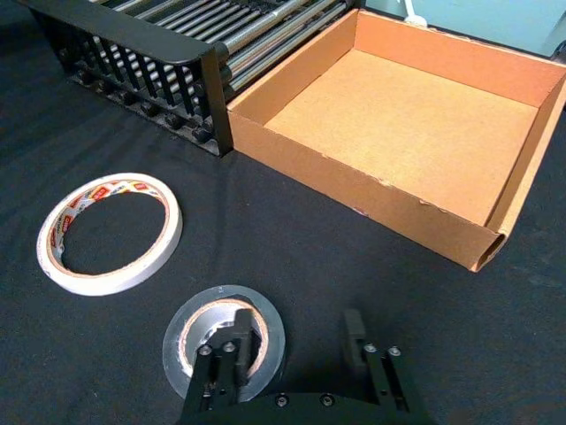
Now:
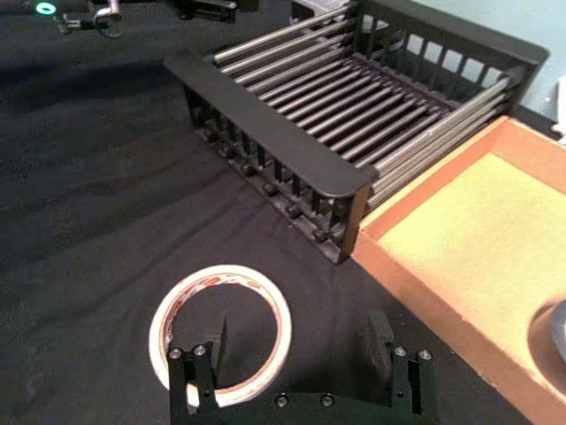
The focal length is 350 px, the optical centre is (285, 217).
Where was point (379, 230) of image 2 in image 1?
[256, 118]
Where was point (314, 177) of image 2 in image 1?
[160, 52]
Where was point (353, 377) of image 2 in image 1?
[244, 238]
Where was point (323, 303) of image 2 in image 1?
[211, 189]
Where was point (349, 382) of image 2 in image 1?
[241, 241]
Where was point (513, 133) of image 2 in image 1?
[366, 23]
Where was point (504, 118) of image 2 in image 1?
[354, 10]
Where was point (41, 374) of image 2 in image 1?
out of view
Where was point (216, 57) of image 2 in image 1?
out of view
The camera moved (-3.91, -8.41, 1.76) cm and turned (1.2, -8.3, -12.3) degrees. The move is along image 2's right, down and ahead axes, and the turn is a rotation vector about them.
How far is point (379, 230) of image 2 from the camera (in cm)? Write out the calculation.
Match in image 1: (256, 118)
Lens distortion: small
Corrected for the turn = (256, 118) rotated by (-1.2, 8.3, 12.3) degrees = (327, 127)
Parallax in y = 127 - 230 = -103 px
Pixels from centre = 127 - 217 = -90 px
Depth = (focal length * move down - pixels from centre * move ahead) / parallax = (350 * (-8.41) - (-90) * 1.76) / (-103) = (-2943.5 - (-158.4)) / (-103) = -2785.1 / (-103) = 27.0 cm
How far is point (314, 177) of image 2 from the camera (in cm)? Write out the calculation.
Match in image 1: (160, 52)
Lens distortion: small
Corrected for the turn = (160, 52) rotated by (-1.2, 8.3, 12.3) degrees = (250, 49)
Parallax in y = 49 - 177 = -128 px
Pixels from centre = 49 - 217 = -168 px
Depth = (focal length * move down - pixels from centre * move ahead) / parallax = (350 * (-8.41) - (-168) * 1.76) / (-128) = (-2943.5 - (-295.68)) / (-128) = -2647.82 / (-128) = 20.7 cm
